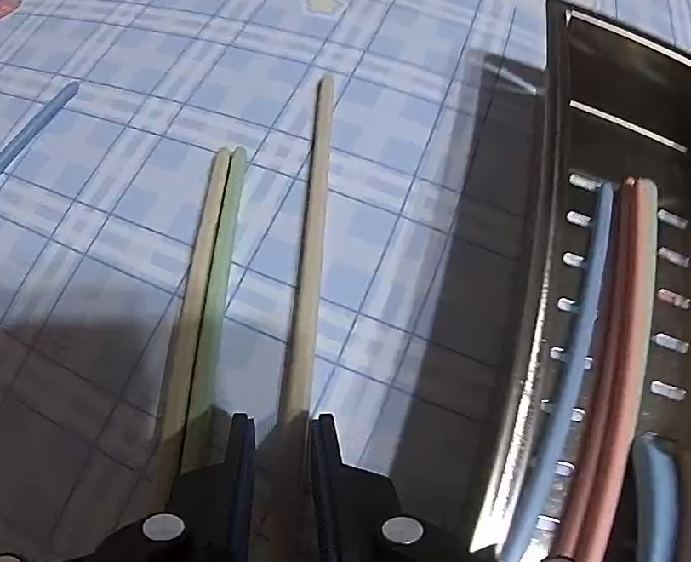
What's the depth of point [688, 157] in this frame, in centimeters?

17.9 centimeters

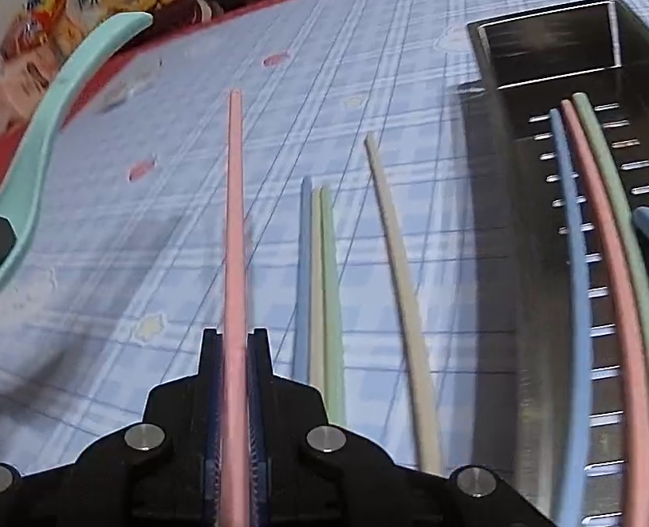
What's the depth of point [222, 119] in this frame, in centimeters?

36.8 centimeters

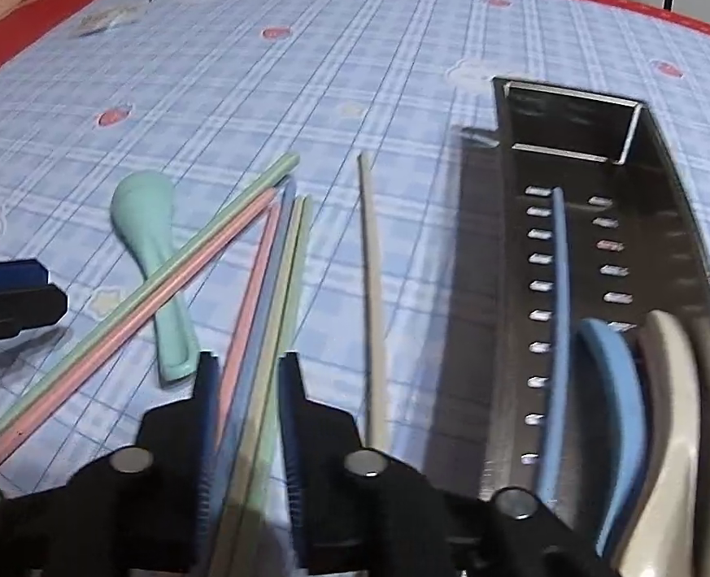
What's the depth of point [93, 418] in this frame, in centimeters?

17.9 centimeters

